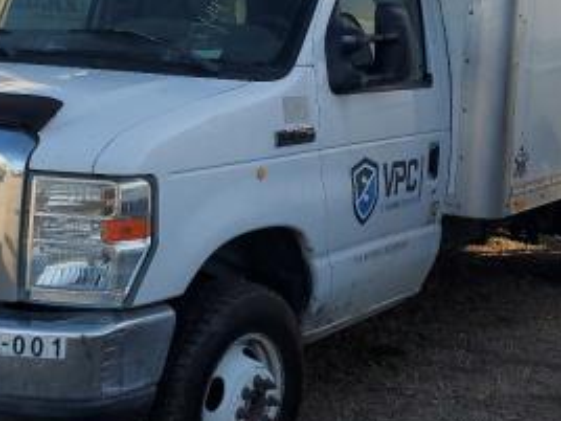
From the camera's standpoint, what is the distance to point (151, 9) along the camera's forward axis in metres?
4.61

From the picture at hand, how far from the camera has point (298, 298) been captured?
450cm

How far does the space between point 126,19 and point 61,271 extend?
1.47 m

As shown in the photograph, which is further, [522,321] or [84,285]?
[522,321]

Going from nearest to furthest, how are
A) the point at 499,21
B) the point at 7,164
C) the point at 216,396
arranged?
the point at 7,164 → the point at 216,396 → the point at 499,21

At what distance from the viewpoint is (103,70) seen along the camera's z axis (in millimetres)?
4200

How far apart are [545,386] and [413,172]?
154 cm

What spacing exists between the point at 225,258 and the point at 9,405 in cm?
108

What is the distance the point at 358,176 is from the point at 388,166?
0.25 metres

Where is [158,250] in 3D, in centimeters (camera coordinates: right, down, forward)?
(-40, 13, 358)

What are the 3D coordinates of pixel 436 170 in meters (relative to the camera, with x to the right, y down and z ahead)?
(0.74, -0.19, 5.23)

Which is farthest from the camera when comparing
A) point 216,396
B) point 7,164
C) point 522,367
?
point 522,367

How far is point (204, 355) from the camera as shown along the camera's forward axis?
382 cm

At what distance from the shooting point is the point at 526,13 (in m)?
5.30

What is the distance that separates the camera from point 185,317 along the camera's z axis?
3865mm

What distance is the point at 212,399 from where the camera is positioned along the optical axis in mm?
4051

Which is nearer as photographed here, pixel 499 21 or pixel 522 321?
pixel 499 21

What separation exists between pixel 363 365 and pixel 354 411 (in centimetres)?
65

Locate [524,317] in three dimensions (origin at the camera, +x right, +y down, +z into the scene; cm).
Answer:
(156, 68, 716)

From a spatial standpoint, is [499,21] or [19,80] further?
[499,21]

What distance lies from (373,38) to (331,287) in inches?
41.4

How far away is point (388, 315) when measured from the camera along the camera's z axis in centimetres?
693

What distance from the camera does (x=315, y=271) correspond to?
175 inches
